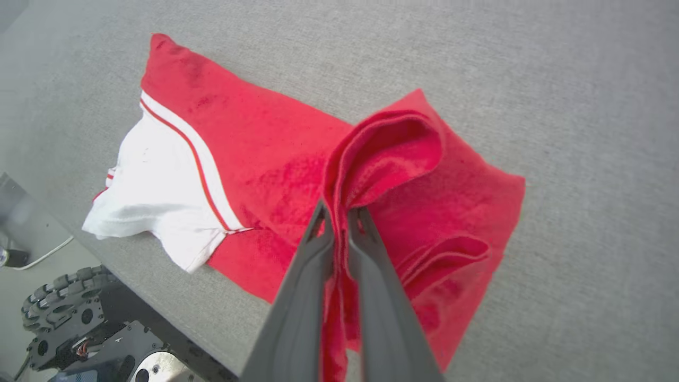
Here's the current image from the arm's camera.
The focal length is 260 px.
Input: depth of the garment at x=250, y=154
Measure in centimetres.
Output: 20.3 centimetres
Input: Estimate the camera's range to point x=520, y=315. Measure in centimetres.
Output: 15.4 centimetres
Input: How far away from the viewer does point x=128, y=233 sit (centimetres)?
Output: 21.0 centimetres
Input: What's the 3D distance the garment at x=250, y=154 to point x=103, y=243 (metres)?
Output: 0.171 metres
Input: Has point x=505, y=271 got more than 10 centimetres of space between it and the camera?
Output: Yes
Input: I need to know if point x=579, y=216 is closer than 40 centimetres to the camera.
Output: Yes
